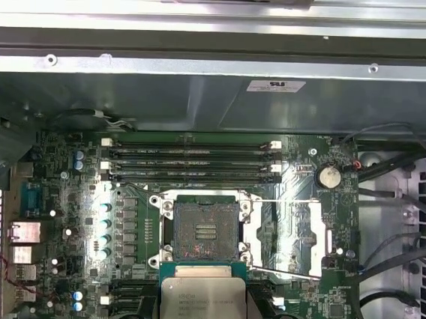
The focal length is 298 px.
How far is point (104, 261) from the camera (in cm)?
26.8
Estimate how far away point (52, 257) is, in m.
0.266
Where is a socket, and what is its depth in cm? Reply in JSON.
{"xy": [204, 228], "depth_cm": 26.9}
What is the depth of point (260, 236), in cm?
27.3
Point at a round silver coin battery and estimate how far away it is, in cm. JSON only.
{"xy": [329, 177], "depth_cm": 27.1}
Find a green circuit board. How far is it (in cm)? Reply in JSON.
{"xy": [66, 187], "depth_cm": 27.1}
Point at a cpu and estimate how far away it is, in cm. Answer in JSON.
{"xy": [202, 311], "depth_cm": 14.4}
